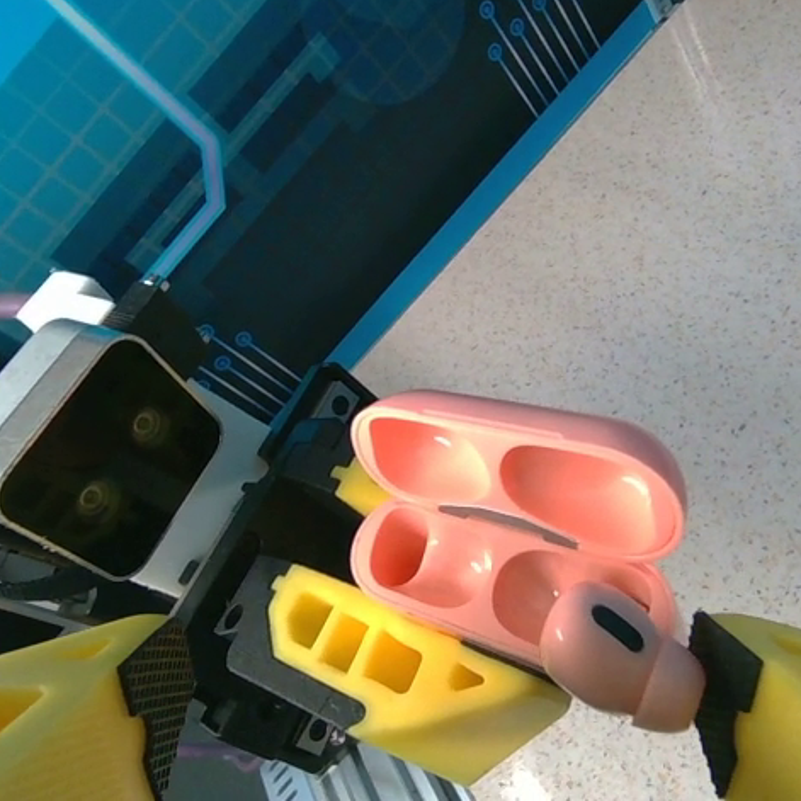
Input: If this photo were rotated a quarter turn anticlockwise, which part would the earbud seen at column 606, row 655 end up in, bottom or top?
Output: top
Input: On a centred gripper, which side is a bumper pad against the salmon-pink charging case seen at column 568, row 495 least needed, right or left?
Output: left
